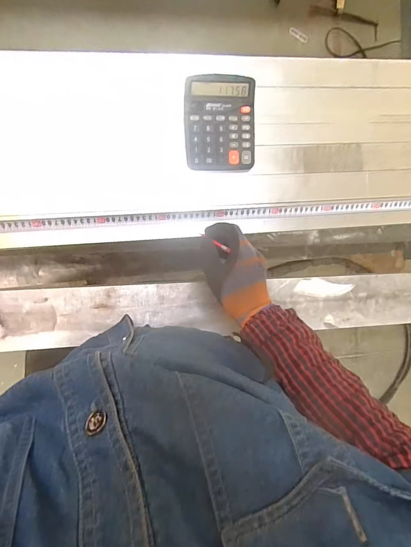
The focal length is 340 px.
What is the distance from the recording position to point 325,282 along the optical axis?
0.643m

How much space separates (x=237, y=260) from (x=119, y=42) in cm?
134.3

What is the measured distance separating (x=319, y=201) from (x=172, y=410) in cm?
50.2

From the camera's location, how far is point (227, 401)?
0.232 m

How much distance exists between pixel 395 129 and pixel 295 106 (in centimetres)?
19.2

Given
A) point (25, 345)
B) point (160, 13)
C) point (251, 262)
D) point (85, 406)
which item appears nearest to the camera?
point (85, 406)

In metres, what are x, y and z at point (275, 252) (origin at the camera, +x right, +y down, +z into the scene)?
(0.189, -0.056, 0.936)

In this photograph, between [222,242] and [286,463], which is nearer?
[286,463]

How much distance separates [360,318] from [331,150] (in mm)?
319

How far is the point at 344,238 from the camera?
0.814 meters

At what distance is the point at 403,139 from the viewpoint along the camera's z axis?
64.5 cm

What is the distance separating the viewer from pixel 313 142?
620mm

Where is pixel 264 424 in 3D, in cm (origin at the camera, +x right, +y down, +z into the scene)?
(3.8, 9.7, 22.2)

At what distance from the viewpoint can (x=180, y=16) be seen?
135.9 cm

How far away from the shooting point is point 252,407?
229 millimetres

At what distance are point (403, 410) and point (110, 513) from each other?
1685mm

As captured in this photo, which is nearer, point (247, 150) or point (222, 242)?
point (222, 242)

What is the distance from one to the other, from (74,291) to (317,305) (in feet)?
1.423

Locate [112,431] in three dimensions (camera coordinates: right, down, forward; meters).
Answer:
(-0.061, 0.104, 0.226)

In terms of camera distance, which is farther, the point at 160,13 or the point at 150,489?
the point at 160,13

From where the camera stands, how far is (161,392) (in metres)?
0.242

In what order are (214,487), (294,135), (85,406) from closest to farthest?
(214,487) → (85,406) → (294,135)

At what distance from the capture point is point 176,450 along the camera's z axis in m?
0.221
